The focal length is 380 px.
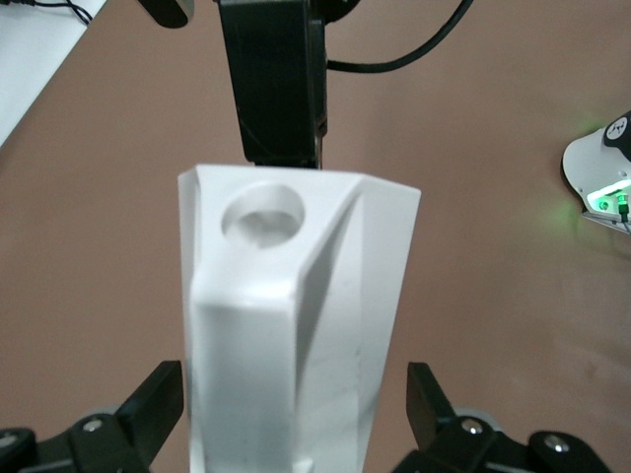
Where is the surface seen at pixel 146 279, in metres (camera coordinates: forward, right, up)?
(0.582, -0.263, -0.059)

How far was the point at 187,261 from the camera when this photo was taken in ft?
0.420

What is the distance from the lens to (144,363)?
1.796 ft

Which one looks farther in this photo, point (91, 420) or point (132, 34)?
point (132, 34)

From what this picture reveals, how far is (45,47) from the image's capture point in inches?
26.71

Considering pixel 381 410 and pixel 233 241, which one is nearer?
pixel 233 241

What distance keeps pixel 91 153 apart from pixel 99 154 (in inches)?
0.51

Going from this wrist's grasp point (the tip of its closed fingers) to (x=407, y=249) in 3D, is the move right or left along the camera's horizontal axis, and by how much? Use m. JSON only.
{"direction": "right", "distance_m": 0.045}

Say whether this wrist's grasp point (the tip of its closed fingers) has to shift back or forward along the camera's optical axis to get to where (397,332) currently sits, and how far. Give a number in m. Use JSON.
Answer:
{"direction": "forward", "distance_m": 0.439}

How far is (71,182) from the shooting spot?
613 mm

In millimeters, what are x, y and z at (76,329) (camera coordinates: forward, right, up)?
(550, -351, -129)

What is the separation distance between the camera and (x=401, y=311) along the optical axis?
614 mm

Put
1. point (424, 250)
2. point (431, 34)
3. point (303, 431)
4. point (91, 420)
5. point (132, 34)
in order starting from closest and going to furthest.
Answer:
point (91, 420) < point (303, 431) < point (424, 250) < point (132, 34) < point (431, 34)

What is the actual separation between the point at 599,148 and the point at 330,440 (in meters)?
0.769

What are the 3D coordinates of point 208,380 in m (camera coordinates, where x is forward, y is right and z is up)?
(0.120, -0.035, -0.044)

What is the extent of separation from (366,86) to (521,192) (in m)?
0.355

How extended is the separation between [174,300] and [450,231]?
0.470 metres

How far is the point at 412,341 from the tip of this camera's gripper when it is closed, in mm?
475

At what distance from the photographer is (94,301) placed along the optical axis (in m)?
0.564

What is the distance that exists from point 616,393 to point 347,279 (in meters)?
0.720

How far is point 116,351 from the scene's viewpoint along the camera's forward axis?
1.796ft

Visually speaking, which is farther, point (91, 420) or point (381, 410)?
point (381, 410)

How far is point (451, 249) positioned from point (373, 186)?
1.867 ft

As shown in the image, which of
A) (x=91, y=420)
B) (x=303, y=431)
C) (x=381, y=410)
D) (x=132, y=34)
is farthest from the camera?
(x=132, y=34)

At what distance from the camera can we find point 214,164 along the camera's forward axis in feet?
2.135

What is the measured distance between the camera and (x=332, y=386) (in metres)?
0.141

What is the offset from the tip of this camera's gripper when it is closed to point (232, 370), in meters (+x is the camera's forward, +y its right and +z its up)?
(-0.047, -0.016, 0.022)
